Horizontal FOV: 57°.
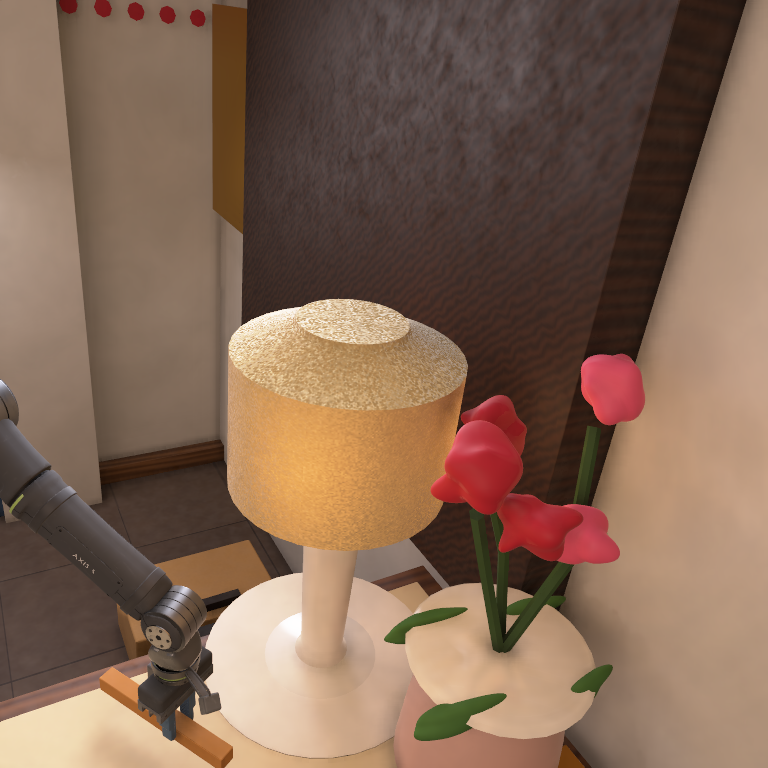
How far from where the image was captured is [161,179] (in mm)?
2577

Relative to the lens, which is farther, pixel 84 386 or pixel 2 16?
pixel 84 386

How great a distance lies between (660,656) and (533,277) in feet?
2.13

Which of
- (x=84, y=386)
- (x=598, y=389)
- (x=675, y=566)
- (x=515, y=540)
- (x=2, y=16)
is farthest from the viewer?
(x=84, y=386)

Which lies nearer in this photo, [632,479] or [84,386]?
[632,479]

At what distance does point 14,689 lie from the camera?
2.08m

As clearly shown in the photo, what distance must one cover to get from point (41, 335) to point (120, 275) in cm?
38.1

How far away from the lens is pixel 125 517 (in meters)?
2.80

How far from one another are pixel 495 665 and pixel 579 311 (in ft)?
1.79

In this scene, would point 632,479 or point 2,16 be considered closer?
point 632,479

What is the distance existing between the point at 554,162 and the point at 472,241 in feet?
0.75

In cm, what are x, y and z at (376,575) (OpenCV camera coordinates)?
(-2.2, 54.9, 201.4)

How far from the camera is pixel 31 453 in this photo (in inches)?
37.98

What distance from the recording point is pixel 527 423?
1.16 metres

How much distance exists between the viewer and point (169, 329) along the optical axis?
2860 millimetres

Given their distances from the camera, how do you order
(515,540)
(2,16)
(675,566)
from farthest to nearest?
1. (2,16)
2. (675,566)
3. (515,540)

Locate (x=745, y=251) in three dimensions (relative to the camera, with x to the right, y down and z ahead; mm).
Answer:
(473, -173, 918)

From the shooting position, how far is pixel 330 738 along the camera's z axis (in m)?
1.20

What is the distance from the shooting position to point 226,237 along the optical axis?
2.73m

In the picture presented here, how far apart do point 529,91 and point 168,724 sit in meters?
1.09

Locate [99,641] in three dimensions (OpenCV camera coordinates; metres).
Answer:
(-0.916, 0.829, 2.259)

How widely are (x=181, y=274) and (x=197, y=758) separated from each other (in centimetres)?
200.3

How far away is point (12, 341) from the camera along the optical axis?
7.875 ft
